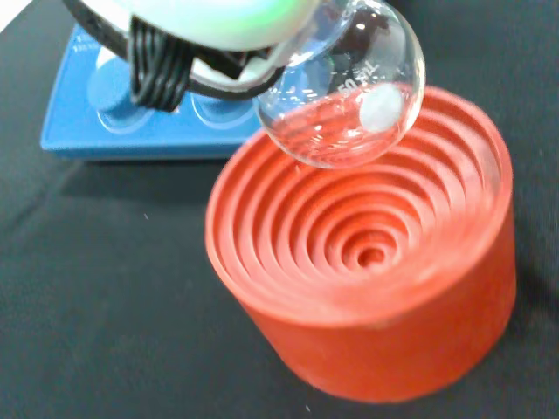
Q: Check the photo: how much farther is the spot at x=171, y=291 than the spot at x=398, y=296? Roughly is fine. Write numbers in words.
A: Ninety millimetres
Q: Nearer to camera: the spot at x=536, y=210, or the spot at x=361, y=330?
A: The spot at x=361, y=330
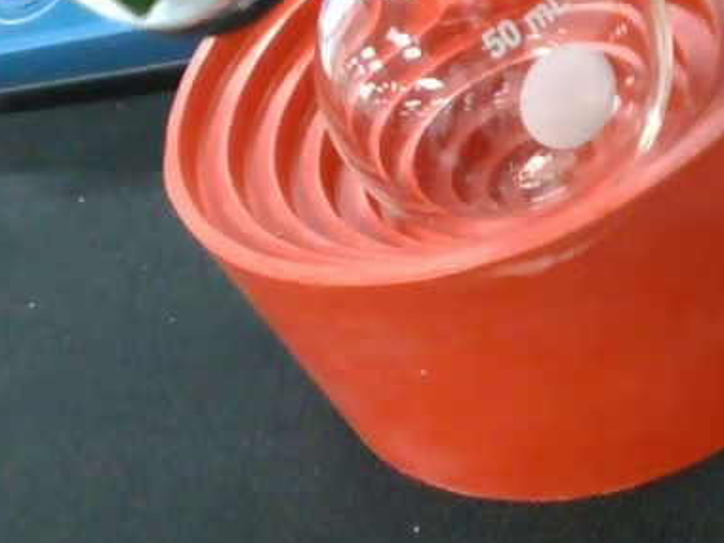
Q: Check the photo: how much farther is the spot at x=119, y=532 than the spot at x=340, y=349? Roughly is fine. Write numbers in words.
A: Forty-five millimetres
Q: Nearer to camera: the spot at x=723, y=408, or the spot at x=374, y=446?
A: The spot at x=723, y=408
